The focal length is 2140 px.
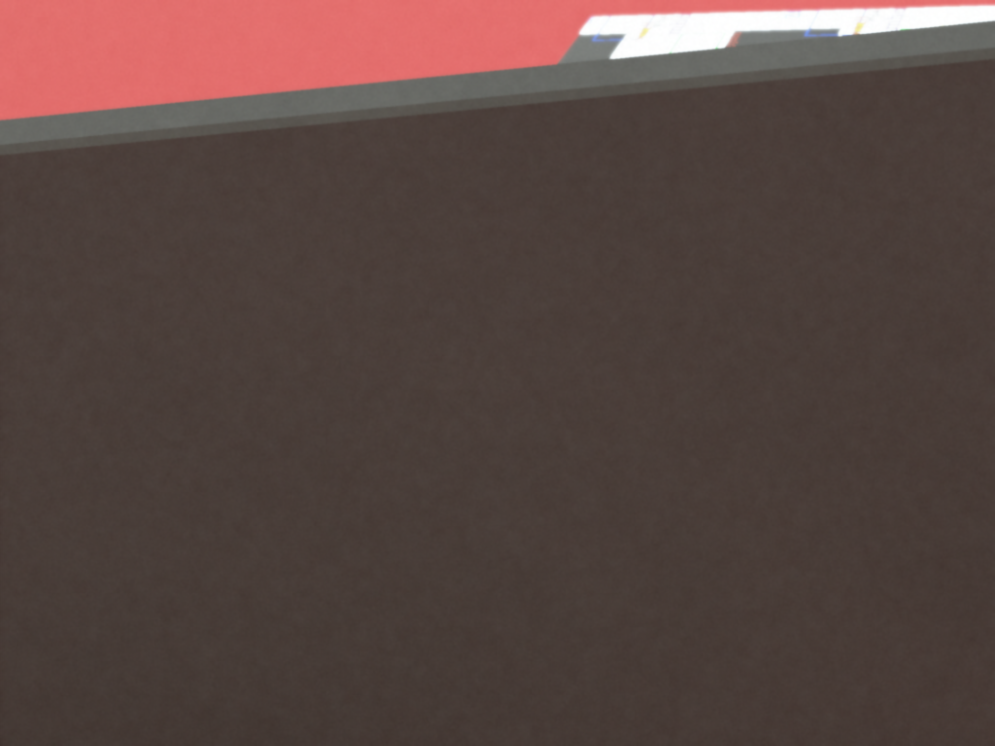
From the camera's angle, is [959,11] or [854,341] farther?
[959,11]

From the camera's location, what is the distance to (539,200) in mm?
286

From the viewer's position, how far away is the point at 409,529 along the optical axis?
1.096 ft

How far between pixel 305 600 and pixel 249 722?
36 millimetres

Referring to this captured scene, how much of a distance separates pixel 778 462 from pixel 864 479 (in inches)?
0.51

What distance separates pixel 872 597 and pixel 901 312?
5.9 centimetres

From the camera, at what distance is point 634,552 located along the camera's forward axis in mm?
332

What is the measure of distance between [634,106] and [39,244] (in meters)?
0.088

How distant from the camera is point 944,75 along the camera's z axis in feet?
0.872

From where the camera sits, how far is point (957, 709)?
1.148 ft

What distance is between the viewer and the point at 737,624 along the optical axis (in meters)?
0.341

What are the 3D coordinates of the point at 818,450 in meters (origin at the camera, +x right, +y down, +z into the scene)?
(0.047, 0.011, 0.313)

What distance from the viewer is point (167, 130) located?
28.6 centimetres

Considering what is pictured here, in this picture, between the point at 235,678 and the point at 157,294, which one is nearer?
the point at 157,294

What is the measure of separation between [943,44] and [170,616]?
163mm

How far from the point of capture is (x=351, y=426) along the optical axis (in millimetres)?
320

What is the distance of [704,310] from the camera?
0.973 feet

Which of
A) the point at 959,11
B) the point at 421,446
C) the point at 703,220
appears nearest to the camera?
the point at 703,220

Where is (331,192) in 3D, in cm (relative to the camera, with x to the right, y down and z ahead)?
(-2.2, -2.4, 28.9)

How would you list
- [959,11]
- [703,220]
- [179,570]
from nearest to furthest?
[703,220], [179,570], [959,11]

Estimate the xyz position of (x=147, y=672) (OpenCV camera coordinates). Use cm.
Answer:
(-6.0, 5.1, 36.6)
